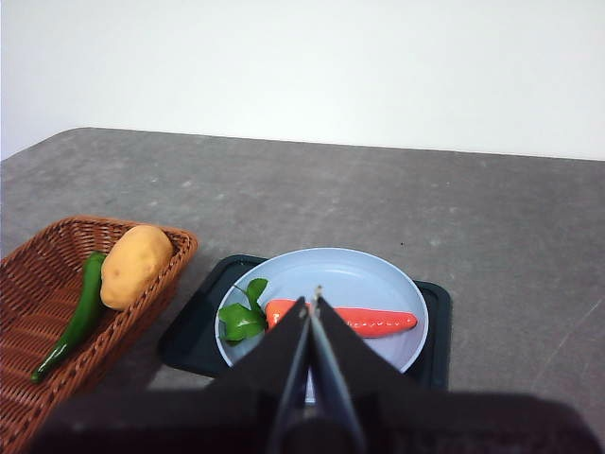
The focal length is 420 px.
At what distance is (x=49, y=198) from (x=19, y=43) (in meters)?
0.437

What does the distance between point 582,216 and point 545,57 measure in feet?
0.800

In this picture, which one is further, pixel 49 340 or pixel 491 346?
pixel 49 340

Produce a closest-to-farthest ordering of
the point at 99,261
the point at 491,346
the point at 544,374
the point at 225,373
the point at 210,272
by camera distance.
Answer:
the point at 225,373 → the point at 544,374 → the point at 491,346 → the point at 99,261 → the point at 210,272

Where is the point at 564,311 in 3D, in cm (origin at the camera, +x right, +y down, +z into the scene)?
(25.1, 8.5, 42.2)

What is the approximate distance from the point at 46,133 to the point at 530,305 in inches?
42.25

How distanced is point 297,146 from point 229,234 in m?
0.295

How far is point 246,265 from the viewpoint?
511 millimetres

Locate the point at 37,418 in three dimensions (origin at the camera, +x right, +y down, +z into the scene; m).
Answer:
(-0.190, 0.134, 0.296)

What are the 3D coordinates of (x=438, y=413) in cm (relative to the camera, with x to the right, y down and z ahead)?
(1.6, 2.4, 5.4)

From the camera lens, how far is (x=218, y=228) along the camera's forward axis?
1.932ft

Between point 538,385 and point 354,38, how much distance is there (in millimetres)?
564

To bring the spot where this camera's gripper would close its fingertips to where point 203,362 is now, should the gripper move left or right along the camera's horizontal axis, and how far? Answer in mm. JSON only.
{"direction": "left", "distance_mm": 99}

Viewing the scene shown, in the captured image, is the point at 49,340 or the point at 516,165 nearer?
the point at 49,340

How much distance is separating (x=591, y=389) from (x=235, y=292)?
32.4 centimetres

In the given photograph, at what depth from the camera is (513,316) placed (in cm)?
42.2

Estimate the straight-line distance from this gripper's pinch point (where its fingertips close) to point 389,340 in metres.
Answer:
0.292

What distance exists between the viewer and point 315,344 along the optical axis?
0.113 m

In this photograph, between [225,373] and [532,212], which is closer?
[225,373]

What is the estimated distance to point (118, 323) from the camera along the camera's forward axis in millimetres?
362

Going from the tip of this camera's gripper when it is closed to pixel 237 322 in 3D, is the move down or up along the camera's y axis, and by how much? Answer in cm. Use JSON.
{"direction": "down", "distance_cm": 5.8}

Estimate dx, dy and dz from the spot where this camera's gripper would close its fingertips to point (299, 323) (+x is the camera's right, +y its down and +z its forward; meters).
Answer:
(-0.004, -0.005, -0.016)

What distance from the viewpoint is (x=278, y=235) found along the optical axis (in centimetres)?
56.4

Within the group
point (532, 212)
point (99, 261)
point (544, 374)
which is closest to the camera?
point (544, 374)

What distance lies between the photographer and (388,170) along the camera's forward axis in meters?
0.696

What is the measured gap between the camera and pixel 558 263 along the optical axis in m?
0.481

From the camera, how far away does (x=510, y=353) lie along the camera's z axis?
38.6 centimetres
